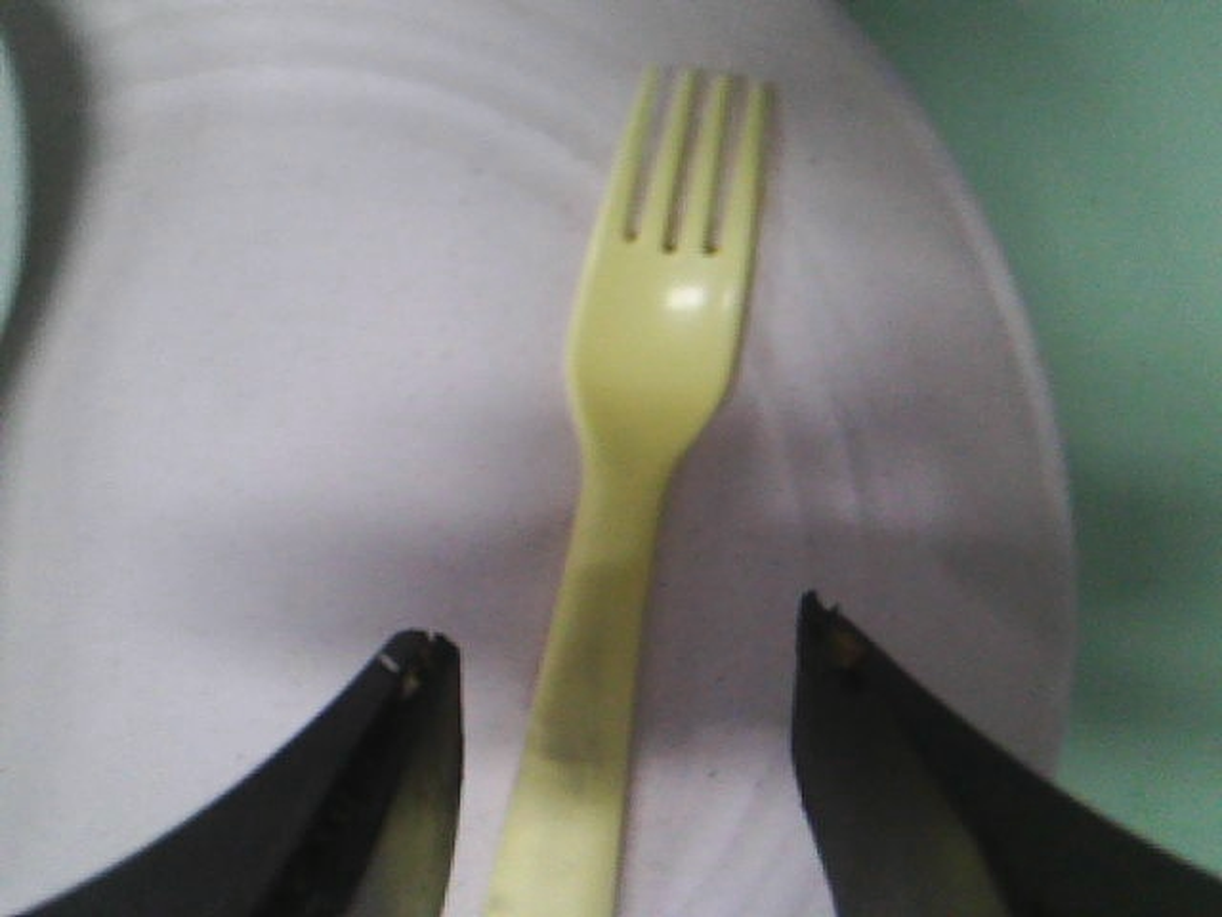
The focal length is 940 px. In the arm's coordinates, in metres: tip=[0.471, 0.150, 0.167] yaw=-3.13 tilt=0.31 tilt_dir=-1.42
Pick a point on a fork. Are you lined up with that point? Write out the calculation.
Fork: pixel (655, 333)
Going straight down, the gripper lands at: (636, 624)
Gap right in the image: about 0.004 m
Gap up in the image: about 0.046 m
Image right, in the arm's axes = (cos(yaw), sin(yaw)) = (cos(-3.13), sin(-3.13)) = (-1.000, -0.012)
Image up, in the arm's axes = (-sin(yaw), cos(yaw)) = (0.012, -1.000)
Move = gap right * image right + gap up * image up = 0.004 * (-1.000, -0.012) + 0.046 * (0.012, -1.000) = (-0.003, -0.046) m
New position = tip + move = (0.471, 0.150) + (-0.003, -0.046) = (0.468, 0.104) m
Distance to move = sqrt((-0.003)^2 + (-0.046)^2) = 0.046 m
Lined up (within 0.02 m)? 0.046 >= 0.02, so no
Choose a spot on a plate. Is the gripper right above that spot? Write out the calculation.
Plate: pixel (291, 447)
Going straight down, the gripper lands at: (636, 624)
Gap right in the image: about -0.057 m
Gap up in the image: about 0.029 m
Image right, in the arm's axes = (cos(yaw), sin(yaw)) = (cos(-3.13), sin(-3.13)) = (-1.000, -0.012)
Image up, in the arm's axes = (-sin(yaw), cos(yaw)) = (0.012, -1.000)
Move = gap right * image right + gap up * image up = -0.057 * (-1.000, -0.012) + 0.029 * (0.012, -1.000) = (0.057, -0.028) m
New position = tip + move = (0.471, 0.150) + (0.057, -0.028) = (0.528, 0.122) m
Distance to move = sqrt(0.057^2 + (-0.028)^2) = 0.064 m
Lined up (within 0.02 m)? 0.064 >= 0.02, so no
